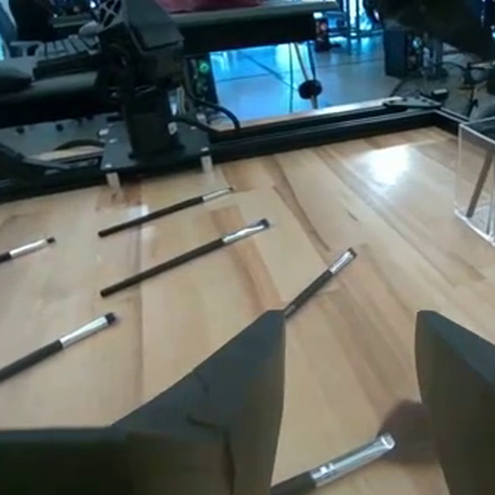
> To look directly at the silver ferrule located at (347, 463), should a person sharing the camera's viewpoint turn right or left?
right
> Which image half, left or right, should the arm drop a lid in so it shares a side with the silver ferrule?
right
